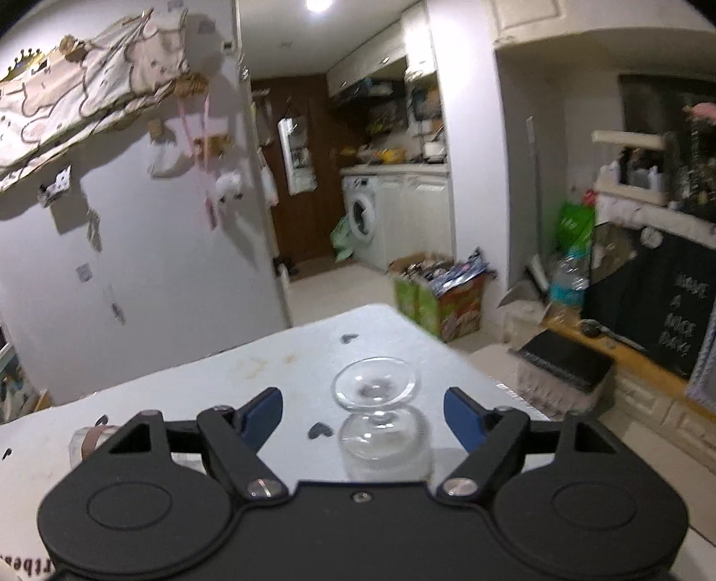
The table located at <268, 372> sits 0.43 meters from the camera.
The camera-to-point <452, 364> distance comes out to 0.40 meters.
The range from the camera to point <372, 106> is 2.71 meters.
